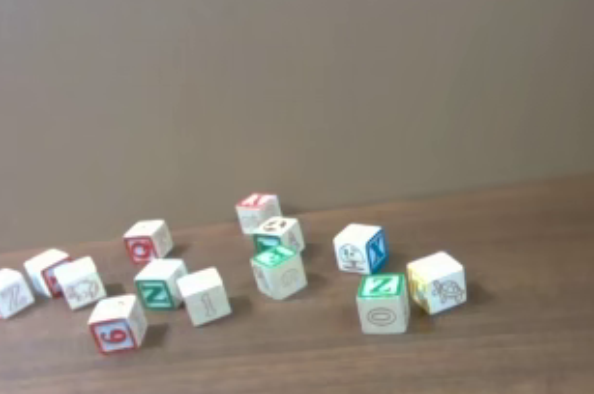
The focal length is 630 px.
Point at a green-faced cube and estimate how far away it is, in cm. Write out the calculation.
Pixel: (382, 300)
Opposite edges: (383, 275), (383, 333)
Apparent size = 333 − 275 = 58 px
Actual size ≈ 4.0 cm
Distance from the camera = focal length × actual size ÷ apparent size = 630 × 4.0 ÷ 58 = 43.4 cm
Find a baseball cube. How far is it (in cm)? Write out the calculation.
Pixel: (434, 271)
Opposite edges: (428, 257), (446, 309)
Apparent size = √((446 − 428)² + (309 − 257)²) = 55 px
Actual size ≈ 3.8 cm
Distance from the camera = focal length × actual size ÷ apparent size = 630 × 3.8 ÷ 55 = 43.5 cm
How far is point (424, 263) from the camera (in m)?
0.449
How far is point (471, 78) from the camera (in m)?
0.576
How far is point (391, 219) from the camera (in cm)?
59.4
